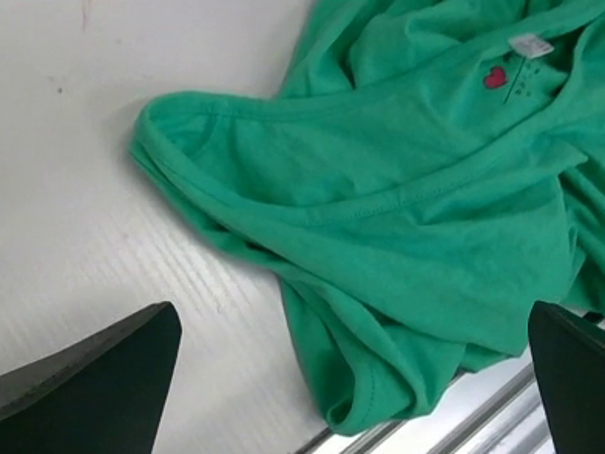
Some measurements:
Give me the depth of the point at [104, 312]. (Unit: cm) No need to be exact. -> 28 centimetres
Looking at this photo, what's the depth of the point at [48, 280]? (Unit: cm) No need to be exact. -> 27 centimetres
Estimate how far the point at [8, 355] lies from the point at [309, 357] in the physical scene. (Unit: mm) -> 131 millimetres
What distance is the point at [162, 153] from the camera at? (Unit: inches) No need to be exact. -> 10 inches
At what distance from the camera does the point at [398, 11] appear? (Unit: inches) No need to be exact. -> 12 inches
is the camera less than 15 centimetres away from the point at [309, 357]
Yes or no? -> no
